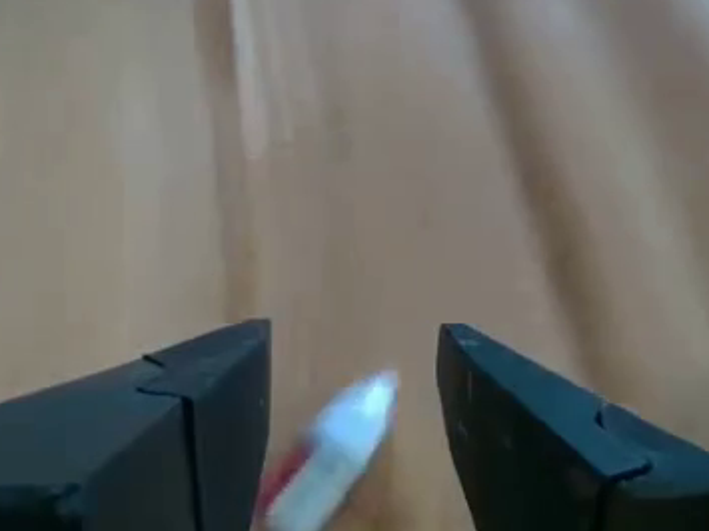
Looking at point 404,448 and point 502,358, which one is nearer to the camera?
point 502,358

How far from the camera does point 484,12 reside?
0.844 ft

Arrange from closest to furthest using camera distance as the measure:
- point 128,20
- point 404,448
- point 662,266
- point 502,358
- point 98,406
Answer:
point 98,406 < point 502,358 < point 404,448 < point 662,266 < point 128,20

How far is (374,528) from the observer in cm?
17.5

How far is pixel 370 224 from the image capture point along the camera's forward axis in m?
0.216

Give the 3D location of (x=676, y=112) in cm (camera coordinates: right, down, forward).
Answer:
(11.2, -5.4, 23.3)

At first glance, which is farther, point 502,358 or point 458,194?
point 458,194

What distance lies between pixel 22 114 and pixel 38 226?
5.4 centimetres

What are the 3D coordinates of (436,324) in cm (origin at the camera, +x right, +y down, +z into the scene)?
(2.4, 1.8, 20.0)

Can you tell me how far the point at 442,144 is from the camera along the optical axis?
0.754 feet

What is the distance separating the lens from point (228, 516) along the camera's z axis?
72 mm

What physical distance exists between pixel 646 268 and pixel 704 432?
50 mm

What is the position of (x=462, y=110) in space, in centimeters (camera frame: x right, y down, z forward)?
(3.9, -5.6, 23.6)

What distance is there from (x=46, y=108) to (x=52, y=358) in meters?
0.105

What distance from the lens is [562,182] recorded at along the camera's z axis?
221mm

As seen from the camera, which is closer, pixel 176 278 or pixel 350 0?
pixel 176 278

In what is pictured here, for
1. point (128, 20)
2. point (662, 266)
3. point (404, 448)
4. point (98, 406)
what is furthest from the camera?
point (128, 20)

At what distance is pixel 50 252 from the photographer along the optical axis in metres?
0.214

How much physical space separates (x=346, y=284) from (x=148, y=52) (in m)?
0.132

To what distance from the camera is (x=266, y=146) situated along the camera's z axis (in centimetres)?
23.1

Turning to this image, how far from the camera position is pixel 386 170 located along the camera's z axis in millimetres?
226

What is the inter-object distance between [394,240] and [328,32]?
0.098 metres
